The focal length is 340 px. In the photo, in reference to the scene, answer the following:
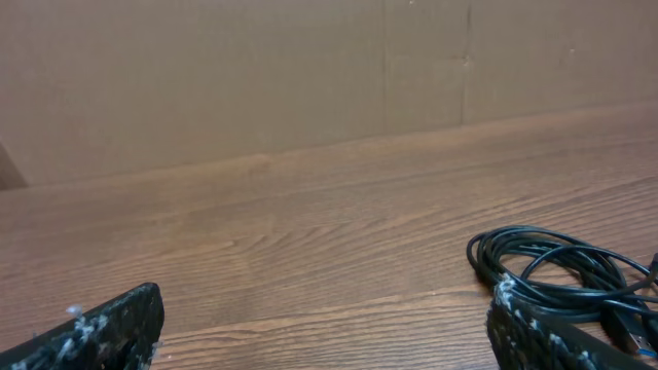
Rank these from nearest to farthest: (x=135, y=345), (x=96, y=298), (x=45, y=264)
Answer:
(x=135, y=345), (x=96, y=298), (x=45, y=264)

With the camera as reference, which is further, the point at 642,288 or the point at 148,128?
the point at 148,128

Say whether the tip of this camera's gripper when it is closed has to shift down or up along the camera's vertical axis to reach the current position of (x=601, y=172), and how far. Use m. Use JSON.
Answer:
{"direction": "up", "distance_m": 0.052}

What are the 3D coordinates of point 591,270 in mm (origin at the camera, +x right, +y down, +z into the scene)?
(231, 75, 292)

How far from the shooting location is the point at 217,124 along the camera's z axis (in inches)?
23.16

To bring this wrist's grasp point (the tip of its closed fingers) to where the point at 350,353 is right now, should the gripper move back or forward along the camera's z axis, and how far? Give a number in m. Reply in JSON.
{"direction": "forward", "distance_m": 0.165}

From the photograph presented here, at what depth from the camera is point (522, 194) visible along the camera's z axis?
41.5 centimetres

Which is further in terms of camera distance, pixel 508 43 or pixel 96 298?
pixel 508 43

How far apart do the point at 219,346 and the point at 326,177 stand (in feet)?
0.958

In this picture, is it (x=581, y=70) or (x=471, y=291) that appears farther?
(x=581, y=70)

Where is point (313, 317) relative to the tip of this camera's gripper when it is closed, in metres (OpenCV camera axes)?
(-0.014, 0.082, 0.197)

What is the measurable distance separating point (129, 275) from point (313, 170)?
0.948ft

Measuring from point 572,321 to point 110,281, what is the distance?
44.2 centimetres

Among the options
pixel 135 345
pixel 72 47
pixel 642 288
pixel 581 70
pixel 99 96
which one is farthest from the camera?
pixel 581 70

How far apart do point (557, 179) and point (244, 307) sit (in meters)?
0.418

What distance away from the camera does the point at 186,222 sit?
44.7 cm

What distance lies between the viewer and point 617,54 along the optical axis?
606 mm

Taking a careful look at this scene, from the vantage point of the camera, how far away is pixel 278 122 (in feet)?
1.964

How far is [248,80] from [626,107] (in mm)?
692

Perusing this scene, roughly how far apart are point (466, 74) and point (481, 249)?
386mm

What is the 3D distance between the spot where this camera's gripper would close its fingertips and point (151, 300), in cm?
4.8

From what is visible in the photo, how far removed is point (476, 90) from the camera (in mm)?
609

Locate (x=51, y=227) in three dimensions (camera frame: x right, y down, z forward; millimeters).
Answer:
(-399, 60, 474)

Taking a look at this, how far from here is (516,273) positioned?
30.9 centimetres

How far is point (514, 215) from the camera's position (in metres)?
0.383

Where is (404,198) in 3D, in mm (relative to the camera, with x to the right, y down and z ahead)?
(97, 17, 438)

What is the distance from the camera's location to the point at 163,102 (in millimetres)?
561
